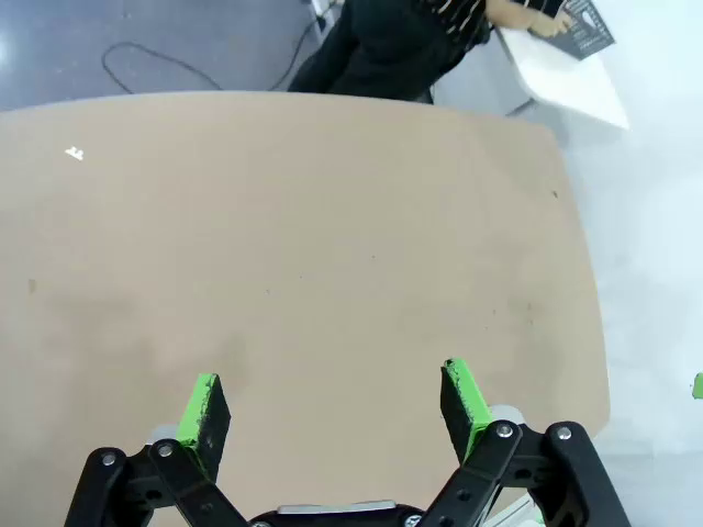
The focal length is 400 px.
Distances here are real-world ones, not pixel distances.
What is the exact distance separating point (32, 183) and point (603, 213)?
1.450 m

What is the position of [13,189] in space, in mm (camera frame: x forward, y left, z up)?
(277, 322, 76)

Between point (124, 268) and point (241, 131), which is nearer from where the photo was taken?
point (124, 268)

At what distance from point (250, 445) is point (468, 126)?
1.652 feet

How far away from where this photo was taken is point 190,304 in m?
0.341

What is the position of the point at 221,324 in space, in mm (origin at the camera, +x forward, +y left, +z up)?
(350, 119, -51)

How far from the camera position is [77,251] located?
11.87 inches

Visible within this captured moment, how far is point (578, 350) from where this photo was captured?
589 millimetres

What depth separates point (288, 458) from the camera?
35.1 centimetres

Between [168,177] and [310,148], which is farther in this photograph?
[310,148]

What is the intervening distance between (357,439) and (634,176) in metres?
1.202

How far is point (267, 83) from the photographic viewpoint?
1425 mm

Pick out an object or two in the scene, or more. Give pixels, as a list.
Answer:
- dark mesh basket (582, 27)

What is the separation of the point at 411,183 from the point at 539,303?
272 mm

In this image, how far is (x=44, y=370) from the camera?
0.880 ft

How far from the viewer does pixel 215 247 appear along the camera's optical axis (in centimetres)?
36.1

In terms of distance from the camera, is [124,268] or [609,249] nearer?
[124,268]

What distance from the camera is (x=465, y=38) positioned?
2.083 feet
